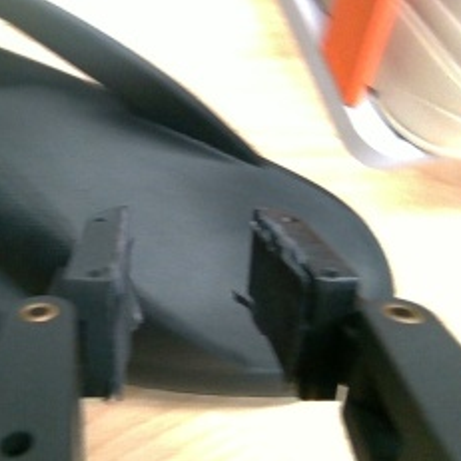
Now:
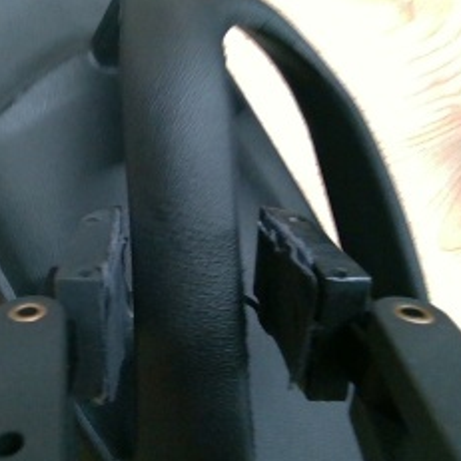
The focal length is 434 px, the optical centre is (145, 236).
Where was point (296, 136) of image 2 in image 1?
out of view
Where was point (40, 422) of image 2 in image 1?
on the gripper
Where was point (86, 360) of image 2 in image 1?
on the gripper
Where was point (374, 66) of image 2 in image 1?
out of view
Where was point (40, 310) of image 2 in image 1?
on the gripper
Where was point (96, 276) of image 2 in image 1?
on the gripper
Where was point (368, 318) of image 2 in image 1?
on the gripper
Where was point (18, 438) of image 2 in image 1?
on the gripper
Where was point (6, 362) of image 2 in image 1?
on the gripper
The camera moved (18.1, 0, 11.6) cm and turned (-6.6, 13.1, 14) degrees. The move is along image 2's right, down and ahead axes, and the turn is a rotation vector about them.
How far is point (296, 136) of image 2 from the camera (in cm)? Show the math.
Same point in image 1: out of view, so can't triangulate
Estimated depth ≈ 19.2 cm
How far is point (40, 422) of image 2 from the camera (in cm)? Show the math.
Same point in image 1: it moves with the camera, so can't triangulate
Estimated depth ≈ 5.0 cm
